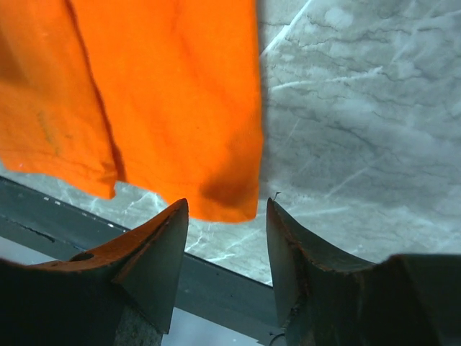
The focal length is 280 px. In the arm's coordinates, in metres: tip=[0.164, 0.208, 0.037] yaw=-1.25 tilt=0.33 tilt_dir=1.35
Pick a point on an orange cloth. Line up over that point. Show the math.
Orange cloth: pixel (137, 91)
Where the gripper would land: (233, 189)
Offset right in the picture: about -0.053 m
Offset up in the picture: about 0.049 m
Picture right, in the arm's axes = (cos(yaw), sin(yaw)) = (cos(-1.25), sin(-1.25)) = (0.315, -0.949)
Picture up, in the arm's axes = (-sin(yaw), cos(yaw)) = (0.949, 0.315)
Move = offset right * picture right + offset up * picture up = -0.053 * (0.315, -0.949) + 0.049 * (0.949, 0.315) = (0.030, 0.066) m
Goal = tip + move = (0.164, 0.208) + (0.030, 0.066) = (0.194, 0.274) m
Length of the move = sqrt(0.030^2 + 0.066^2) = 0.072 m
Already lined up (within 0.02 m)? 0.072 >= 0.02, so no
